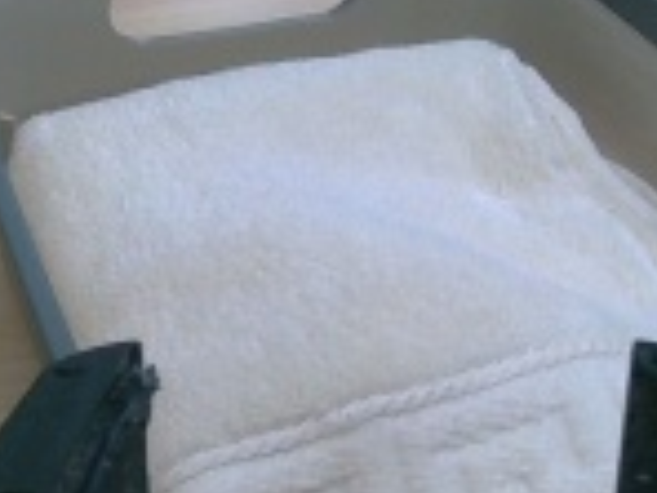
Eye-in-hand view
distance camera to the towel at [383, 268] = 21.6 cm
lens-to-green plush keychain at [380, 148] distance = Not in view
